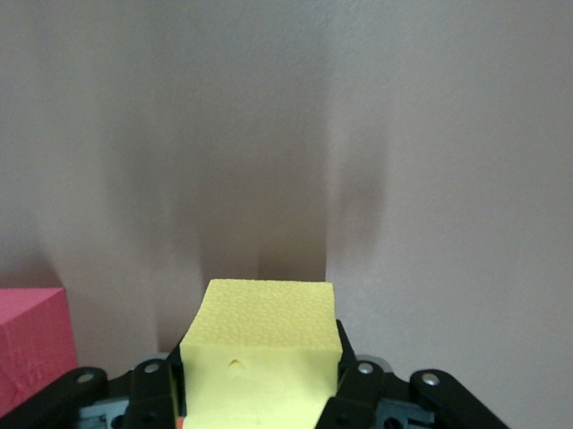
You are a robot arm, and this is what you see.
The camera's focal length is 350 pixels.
<question>What's the depth of the point at column 147, row 120 in this frame?
[a] 52 inches
[b] 27 inches
[c] 7 inches
[d] 14 inches</question>
<answer>[c] 7 inches</answer>
<question>Estimate depth: the point at column 322, row 240.
[a] 16 inches
[b] 7 inches
[c] 3 inches
[d] 2 inches</question>
<answer>[b] 7 inches</answer>
<question>What's the as-the-crow-flies distance from the point at column 147, row 120 to the point at column 104, row 398 in inches? A rough figure will do.</question>
<answer>5 inches</answer>
<question>Camera-to-point at column 404, row 51 range?
[a] 4 inches
[b] 6 inches</question>
<answer>[b] 6 inches</answer>
<question>Is distance camera to the point at column 451, row 377 smaller than 6.7 inches?
[a] Yes
[b] No</question>
<answer>[a] Yes</answer>
